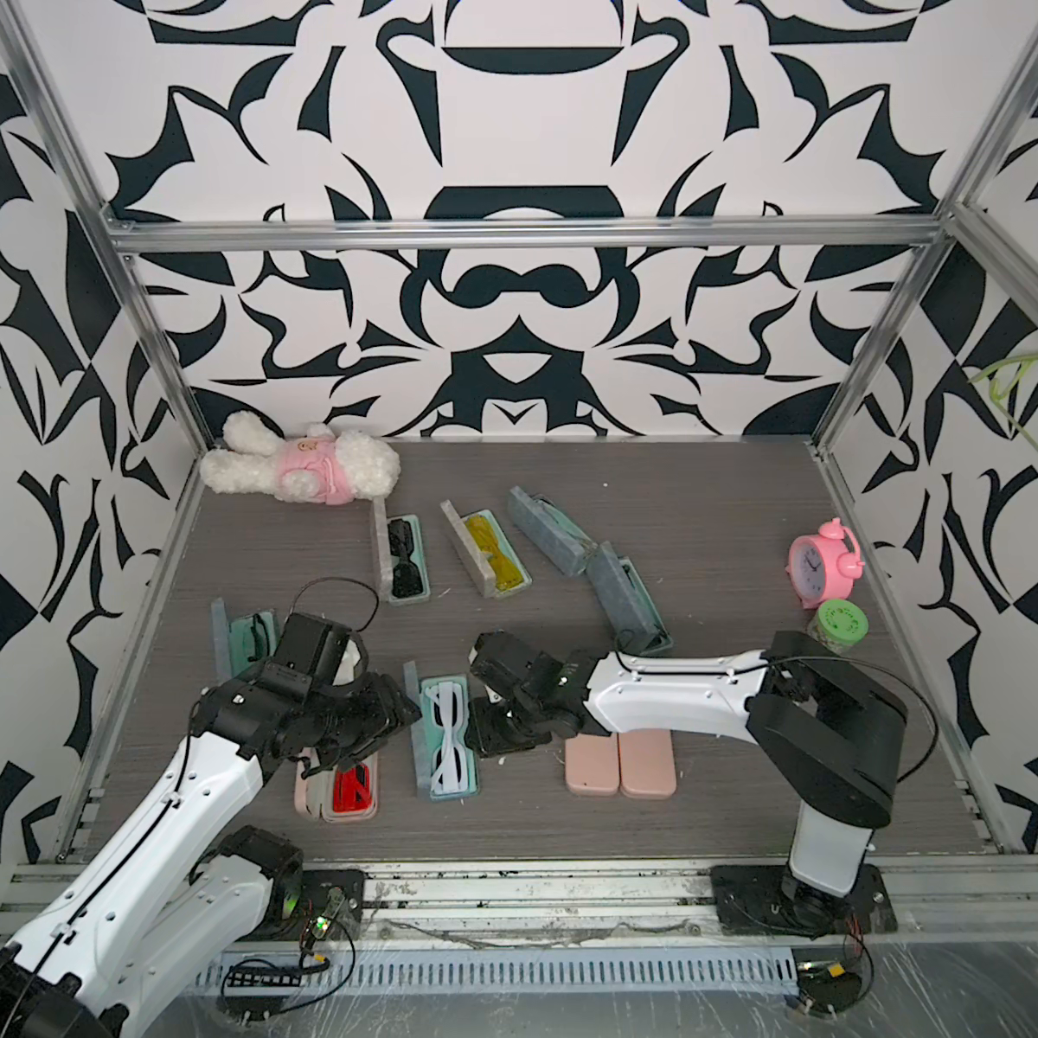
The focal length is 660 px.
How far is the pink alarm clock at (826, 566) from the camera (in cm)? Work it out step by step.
Opposite edges: (790, 584), (861, 548)
Real size ≈ 12.4 cm
Apparent size = √((861 - 790)² + (584 - 548)²) = 80 px
Distance from the camera = focal length · real size / apparent size = 660 · 12.4 / 80 = 102.3 cm
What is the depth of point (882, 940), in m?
0.731
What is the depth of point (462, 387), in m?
1.177
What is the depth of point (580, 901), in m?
0.763
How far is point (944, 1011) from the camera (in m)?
0.694
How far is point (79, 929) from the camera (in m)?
0.419
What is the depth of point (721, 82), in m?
0.808
